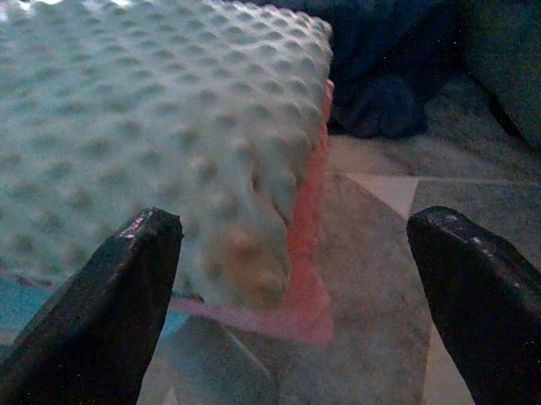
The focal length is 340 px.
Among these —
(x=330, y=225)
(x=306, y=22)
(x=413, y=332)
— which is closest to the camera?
(x=306, y=22)

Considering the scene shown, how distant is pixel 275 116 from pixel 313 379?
410mm

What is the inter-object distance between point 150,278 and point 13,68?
17.9 cm

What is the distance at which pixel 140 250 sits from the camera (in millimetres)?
71

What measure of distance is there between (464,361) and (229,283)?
0.246 ft

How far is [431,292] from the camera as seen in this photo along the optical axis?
90mm

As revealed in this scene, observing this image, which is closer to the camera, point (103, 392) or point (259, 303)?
point (103, 392)

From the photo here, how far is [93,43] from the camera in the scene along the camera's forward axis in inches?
7.62

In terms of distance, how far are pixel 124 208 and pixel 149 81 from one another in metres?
0.070

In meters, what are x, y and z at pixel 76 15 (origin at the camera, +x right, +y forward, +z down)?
(-0.128, 0.221, -0.121)

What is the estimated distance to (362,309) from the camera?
0.510 metres

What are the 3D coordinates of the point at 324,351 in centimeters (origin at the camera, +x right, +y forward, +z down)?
(7.2, 47.4, 21.0)

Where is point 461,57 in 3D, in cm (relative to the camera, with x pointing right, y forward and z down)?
(42.7, 76.5, -32.2)

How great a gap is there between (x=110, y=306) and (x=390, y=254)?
55.8 cm

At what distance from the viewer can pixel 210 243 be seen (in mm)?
123

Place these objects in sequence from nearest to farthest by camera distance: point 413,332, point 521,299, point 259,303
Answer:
point 521,299
point 259,303
point 413,332

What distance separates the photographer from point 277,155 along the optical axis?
14.1 cm

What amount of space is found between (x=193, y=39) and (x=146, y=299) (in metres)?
0.179

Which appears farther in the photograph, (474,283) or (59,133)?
(59,133)

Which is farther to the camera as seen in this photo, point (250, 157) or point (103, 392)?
point (250, 157)

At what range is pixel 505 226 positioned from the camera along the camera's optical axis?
0.570m

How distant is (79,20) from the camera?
0.214m

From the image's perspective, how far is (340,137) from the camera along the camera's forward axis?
29.46 inches
